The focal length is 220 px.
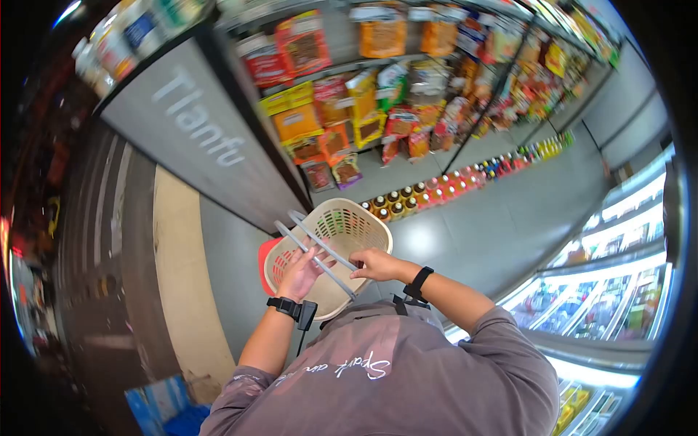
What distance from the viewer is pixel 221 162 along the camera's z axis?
613 millimetres

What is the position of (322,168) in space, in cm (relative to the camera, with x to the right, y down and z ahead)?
(-11.1, -25.7, 128.8)

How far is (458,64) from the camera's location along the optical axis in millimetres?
835

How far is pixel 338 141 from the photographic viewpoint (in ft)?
3.766

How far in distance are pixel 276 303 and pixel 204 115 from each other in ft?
1.529

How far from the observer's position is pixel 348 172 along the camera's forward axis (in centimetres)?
139.0

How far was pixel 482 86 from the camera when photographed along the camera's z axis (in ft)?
3.057

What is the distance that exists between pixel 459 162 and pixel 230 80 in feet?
4.715

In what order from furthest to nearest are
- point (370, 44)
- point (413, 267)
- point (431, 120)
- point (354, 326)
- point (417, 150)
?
point (417, 150) → point (431, 120) → point (370, 44) → point (413, 267) → point (354, 326)

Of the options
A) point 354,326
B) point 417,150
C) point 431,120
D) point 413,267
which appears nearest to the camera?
point 354,326

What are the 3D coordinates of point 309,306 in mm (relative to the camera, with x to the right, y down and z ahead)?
(-71, 209, 464)

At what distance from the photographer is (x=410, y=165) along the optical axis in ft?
4.532

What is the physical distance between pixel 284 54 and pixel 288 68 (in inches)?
2.11

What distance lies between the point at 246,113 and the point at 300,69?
29.6 centimetres

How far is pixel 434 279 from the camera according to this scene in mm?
422

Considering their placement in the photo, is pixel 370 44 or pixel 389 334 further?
pixel 370 44

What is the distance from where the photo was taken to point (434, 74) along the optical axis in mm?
795

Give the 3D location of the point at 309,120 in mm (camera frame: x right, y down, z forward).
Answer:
(-141, -407, 919)

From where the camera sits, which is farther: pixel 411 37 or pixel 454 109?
pixel 454 109

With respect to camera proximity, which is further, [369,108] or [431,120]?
[431,120]

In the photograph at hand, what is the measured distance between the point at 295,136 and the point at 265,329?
0.839 metres

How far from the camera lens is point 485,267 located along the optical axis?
86.19 inches

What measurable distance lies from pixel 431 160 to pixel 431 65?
776 millimetres
